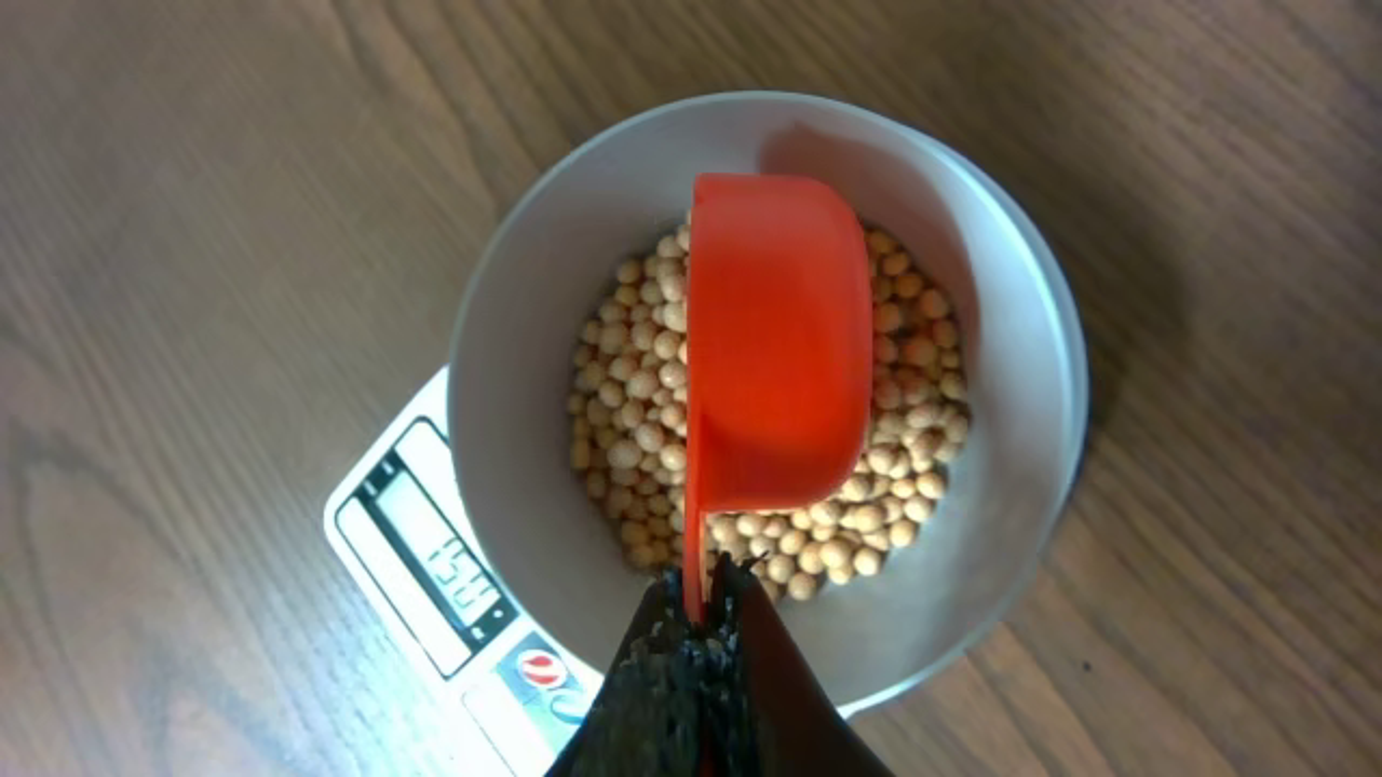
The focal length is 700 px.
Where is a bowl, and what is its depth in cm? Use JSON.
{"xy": [886, 626], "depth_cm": 13.9}
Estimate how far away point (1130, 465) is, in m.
0.189
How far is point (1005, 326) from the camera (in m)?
0.129
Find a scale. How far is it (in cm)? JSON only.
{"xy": [478, 648], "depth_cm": 21.6}
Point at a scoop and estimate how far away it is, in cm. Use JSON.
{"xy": [780, 311], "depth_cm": 10.8}
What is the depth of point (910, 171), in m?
0.132
